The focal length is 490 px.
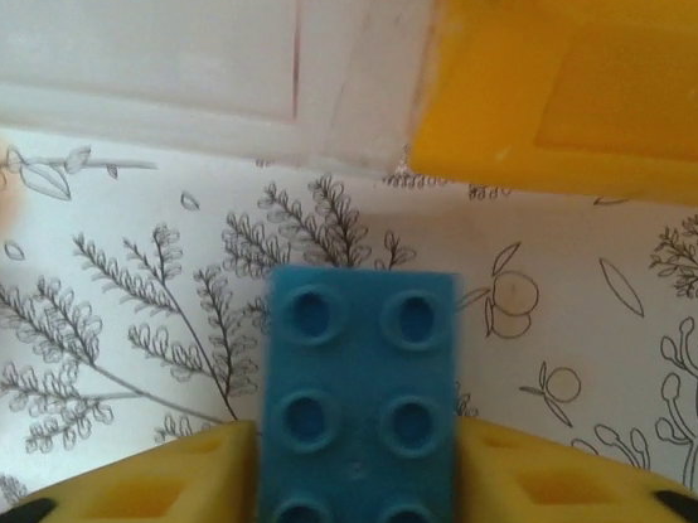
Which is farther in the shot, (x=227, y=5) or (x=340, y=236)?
(x=340, y=236)

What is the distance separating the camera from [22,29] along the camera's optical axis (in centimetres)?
6.3

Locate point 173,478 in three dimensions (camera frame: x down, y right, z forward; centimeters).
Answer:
(3.1, -2.5, 7.1)

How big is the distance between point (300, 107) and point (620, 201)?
7.2cm

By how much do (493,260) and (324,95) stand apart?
53mm

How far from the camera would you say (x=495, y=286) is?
0.326ft

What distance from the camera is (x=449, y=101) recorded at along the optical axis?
0.201ft

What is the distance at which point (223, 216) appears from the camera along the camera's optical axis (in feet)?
0.330

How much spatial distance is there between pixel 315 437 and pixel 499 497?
29mm

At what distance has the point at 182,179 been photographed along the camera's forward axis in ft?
0.332

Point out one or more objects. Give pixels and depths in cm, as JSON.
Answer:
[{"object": "yellow container", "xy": [594, 91], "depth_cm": 6.0}, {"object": "blue lego", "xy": [360, 395], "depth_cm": 7.9}, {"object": "white container", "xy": [127, 53], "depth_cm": 6.4}]

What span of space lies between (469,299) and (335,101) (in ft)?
0.171

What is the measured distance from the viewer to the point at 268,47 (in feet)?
0.204

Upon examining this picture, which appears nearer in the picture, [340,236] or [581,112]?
[581,112]

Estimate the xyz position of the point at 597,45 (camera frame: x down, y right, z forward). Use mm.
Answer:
(-25, 29, 57)

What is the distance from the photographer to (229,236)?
0.329 ft

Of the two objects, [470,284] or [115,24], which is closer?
[115,24]

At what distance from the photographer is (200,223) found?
0.101 meters
